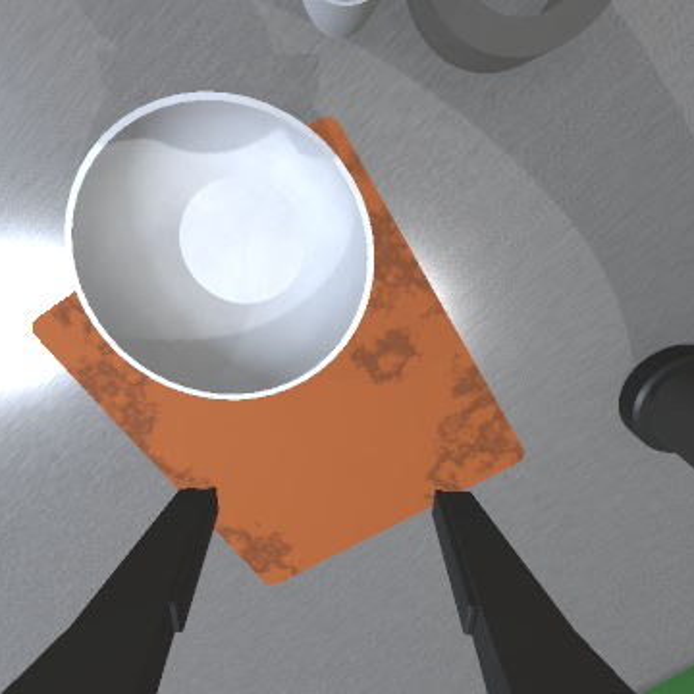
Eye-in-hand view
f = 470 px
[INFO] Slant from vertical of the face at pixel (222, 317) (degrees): 50
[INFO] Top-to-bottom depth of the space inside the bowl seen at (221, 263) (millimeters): 75
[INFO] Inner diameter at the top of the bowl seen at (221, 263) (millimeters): 164
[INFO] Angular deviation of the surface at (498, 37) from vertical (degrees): 90
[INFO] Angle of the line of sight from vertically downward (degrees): 22
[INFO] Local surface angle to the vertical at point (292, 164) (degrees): 41
